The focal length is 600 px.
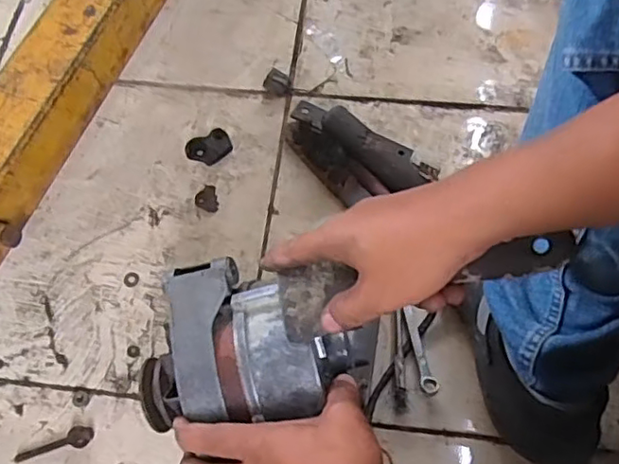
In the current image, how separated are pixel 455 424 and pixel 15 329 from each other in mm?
484

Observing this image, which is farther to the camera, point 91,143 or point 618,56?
point 91,143

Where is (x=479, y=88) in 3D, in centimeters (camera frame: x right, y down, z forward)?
(22.2, -18.8, 79.0)

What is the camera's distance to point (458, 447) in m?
0.60

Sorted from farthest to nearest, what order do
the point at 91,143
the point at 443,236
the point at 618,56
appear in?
the point at 91,143, the point at 618,56, the point at 443,236

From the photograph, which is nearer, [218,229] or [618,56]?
[618,56]

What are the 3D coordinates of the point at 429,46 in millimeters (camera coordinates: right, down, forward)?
(163, -251, 820)

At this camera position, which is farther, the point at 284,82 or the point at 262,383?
the point at 284,82

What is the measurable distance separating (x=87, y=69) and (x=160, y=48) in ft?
0.73

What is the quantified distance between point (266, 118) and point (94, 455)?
1.453ft

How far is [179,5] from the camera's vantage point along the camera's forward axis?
85.7cm

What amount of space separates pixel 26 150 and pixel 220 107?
274mm

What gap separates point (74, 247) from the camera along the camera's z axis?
0.71m

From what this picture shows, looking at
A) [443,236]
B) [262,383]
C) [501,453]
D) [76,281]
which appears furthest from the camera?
[76,281]

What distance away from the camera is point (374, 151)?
0.70m

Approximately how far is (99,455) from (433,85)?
0.59 metres

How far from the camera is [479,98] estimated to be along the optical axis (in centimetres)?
78.4

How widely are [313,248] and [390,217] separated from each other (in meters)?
0.06

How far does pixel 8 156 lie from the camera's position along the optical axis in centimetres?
56.1

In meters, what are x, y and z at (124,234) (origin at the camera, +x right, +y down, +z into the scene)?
(-0.219, 0.003, 0.713)

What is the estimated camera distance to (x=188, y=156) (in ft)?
2.47

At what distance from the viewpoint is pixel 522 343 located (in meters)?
0.49

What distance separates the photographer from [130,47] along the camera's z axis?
0.68 metres
